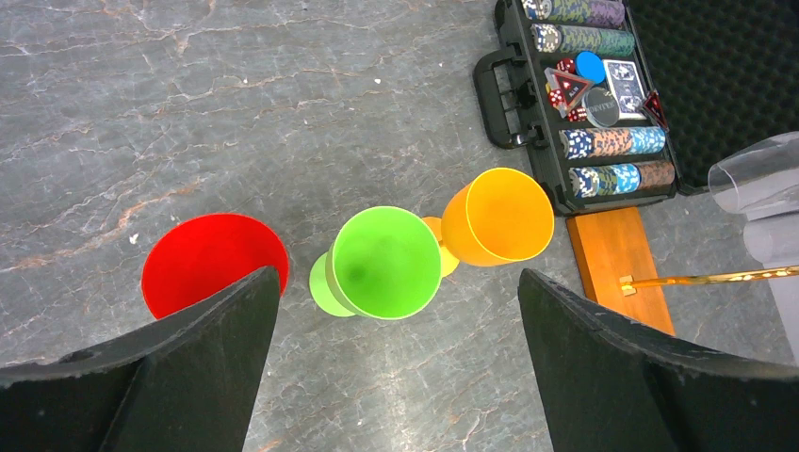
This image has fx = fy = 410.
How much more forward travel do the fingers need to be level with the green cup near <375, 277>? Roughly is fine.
About 125 millimeters, forward only.
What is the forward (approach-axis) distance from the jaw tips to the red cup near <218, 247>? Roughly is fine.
87 millimeters.
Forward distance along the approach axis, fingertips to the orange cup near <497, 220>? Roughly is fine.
182 millimeters.
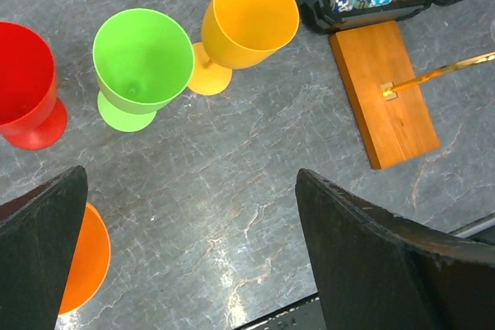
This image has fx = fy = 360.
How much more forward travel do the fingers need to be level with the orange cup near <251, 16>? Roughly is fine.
About 260 millimeters, forward only.
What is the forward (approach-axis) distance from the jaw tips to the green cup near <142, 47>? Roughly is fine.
205 millimeters.
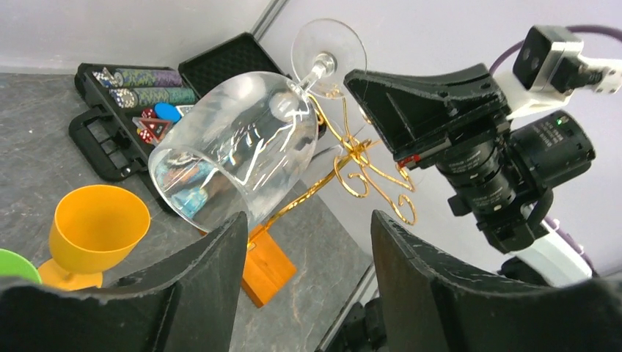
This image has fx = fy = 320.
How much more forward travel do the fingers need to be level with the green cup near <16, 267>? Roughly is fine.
About 31 millimeters, forward only.
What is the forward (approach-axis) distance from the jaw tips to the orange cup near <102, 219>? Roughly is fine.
119 millimeters.
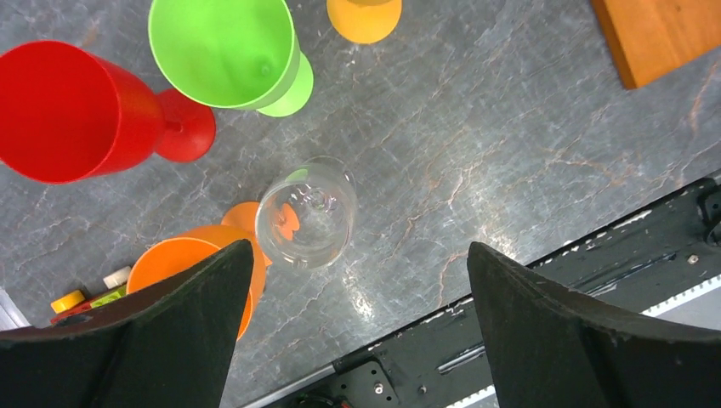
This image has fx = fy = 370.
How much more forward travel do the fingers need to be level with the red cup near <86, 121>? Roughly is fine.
About 152 millimeters, forward only.
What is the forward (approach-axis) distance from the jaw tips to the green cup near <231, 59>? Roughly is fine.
203 millimeters.
